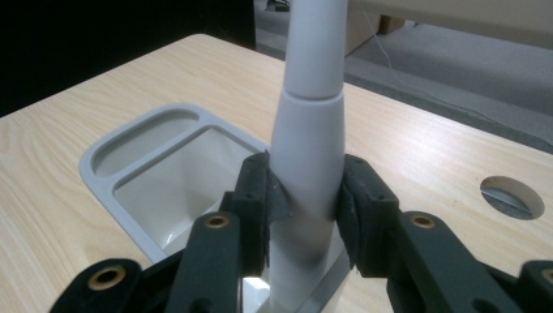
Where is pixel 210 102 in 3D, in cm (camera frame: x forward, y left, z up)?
(37.5, 8.6, 7.1)

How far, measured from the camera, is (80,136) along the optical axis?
0.337 m

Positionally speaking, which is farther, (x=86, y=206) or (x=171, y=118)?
(x=86, y=206)

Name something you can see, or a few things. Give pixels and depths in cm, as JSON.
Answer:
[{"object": "handle", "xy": [309, 131], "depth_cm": 8.1}, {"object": "pale grey container", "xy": [98, 176], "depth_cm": 14.5}]

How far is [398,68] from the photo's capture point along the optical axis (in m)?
1.604

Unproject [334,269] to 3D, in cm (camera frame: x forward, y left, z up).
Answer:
(9.8, -2.0, -3.9)

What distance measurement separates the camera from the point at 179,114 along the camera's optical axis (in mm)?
183

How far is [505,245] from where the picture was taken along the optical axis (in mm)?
228

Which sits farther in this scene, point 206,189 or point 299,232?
point 206,189

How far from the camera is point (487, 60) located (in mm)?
1642

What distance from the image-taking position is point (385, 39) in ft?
6.087

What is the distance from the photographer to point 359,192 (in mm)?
79

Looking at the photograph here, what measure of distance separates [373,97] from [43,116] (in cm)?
43.3

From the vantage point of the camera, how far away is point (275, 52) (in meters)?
1.662

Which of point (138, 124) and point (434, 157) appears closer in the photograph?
point (138, 124)

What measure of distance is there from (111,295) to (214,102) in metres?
0.341

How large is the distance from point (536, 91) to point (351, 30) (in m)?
0.985

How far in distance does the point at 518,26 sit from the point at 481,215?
1300mm
